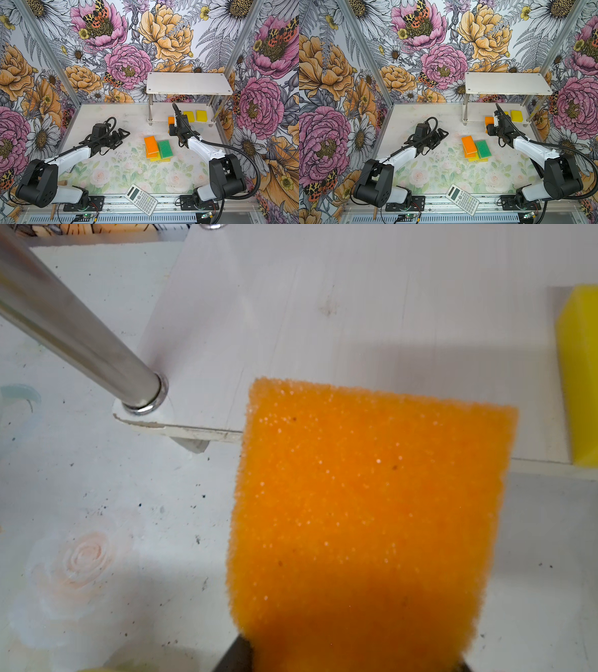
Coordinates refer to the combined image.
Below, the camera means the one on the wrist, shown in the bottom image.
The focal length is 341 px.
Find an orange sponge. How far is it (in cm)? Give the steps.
Location: (368, 502)
Edges: (228, 555), (485, 586)
Span in pixels = √((485 − 228)² + (586 − 555)²) = 259 px
True span ≈ 6.4 cm
Distance from the camera = focal length × true span ÷ span in pixels = 341 × 6.4 ÷ 259 = 8.4 cm
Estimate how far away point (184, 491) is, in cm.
26.6
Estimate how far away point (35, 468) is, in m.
0.292
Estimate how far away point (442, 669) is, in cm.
7.6
